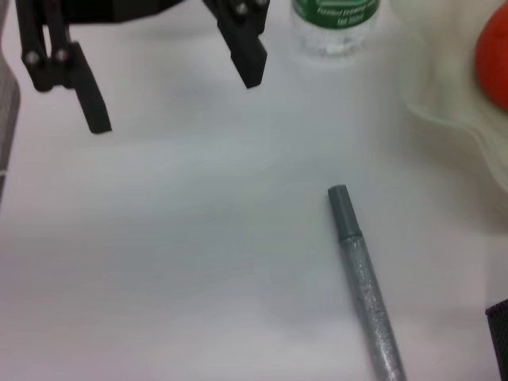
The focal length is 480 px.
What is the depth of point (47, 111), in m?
0.330
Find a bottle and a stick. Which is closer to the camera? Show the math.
Bottle: pixel (337, 24), depth ≈ 30.8 cm
Stick: pixel (365, 286), depth ≈ 25.7 cm
Depths: 25.7 < 30.8
Answer: stick
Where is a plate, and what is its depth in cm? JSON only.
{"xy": [452, 119], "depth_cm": 30.9}
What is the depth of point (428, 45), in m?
0.310
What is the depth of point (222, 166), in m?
0.305
